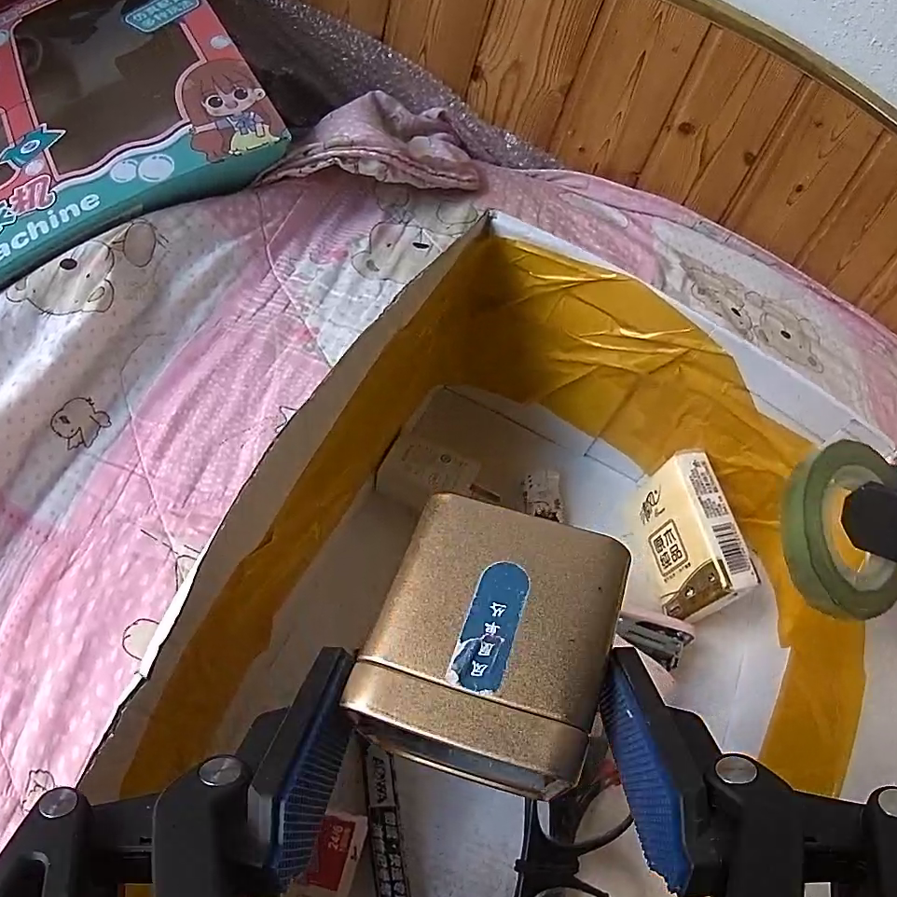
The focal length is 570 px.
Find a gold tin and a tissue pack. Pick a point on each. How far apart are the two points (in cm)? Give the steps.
Gold tin: pixel (488, 634), depth ≈ 10.7 cm
Tissue pack: pixel (697, 532), depth ≈ 25.7 cm
Difference in the image plane ≈ 10.3 cm
Depth difference = 25.7 - 10.7 = 15.0 cm
Straight-line distance = sqrt(difference in the image plane^2 + depth difference^2) = sqrt(10.3^2 + 15.0^2) = 18.2 cm
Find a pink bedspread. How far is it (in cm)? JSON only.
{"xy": [11, 476], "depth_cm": 22.4}
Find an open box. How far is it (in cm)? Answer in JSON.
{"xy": [329, 399], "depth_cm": 17.1}
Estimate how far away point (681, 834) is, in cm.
6.9
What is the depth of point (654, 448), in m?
0.298
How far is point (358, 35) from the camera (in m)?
0.387
